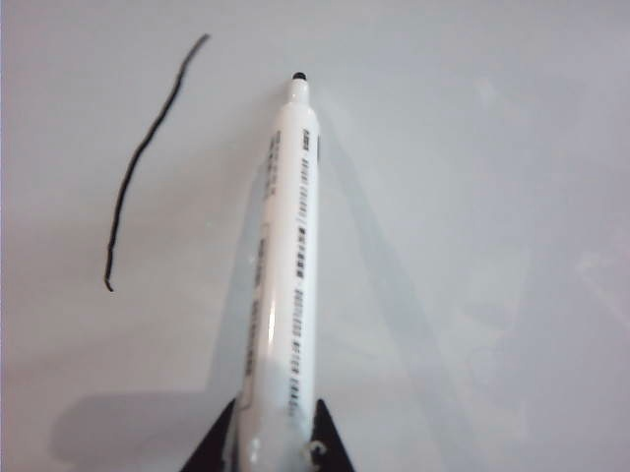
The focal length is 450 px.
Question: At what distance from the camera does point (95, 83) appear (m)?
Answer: 0.183

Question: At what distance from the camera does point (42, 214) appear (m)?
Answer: 0.206

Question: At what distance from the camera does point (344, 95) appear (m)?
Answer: 0.169

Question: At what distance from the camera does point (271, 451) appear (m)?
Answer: 0.084

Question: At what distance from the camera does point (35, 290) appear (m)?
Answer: 0.219

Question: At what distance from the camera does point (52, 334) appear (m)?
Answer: 0.224

